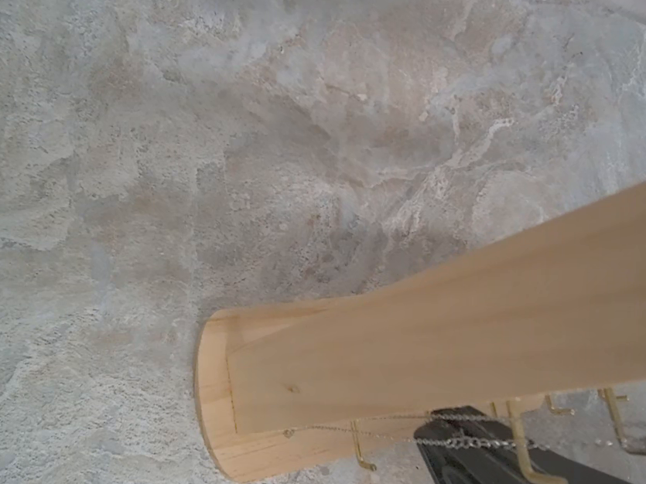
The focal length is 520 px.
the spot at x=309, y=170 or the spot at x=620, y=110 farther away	The spot at x=620, y=110.
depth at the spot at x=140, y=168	28.8 centimeters.
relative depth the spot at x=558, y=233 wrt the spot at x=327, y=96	-26.8 centimeters.
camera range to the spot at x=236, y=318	28.4 centimeters.
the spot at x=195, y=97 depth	31.7 centimeters.
